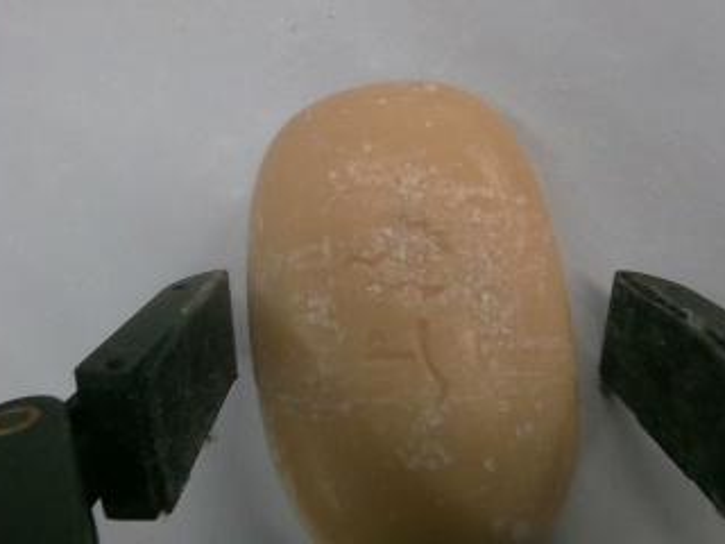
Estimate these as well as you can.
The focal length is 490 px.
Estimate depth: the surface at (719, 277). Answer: 96 mm.
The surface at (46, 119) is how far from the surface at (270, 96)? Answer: 57 mm.
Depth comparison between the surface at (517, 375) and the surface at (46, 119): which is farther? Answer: The surface at (46, 119).
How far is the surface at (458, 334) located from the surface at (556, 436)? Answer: 20 mm.
